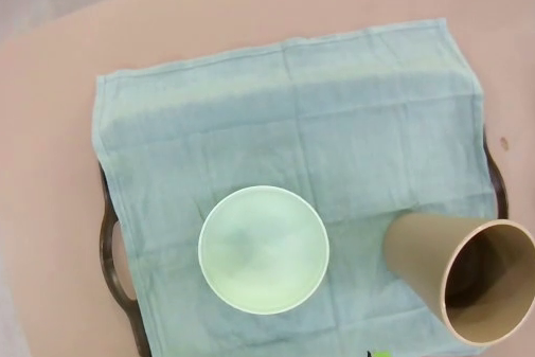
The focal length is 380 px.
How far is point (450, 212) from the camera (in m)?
0.36
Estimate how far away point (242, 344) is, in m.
0.38
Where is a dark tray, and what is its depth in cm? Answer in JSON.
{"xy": [129, 305], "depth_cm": 38.5}
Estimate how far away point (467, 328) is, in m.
0.24
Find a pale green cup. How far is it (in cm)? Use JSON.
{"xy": [264, 242], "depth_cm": 35.5}
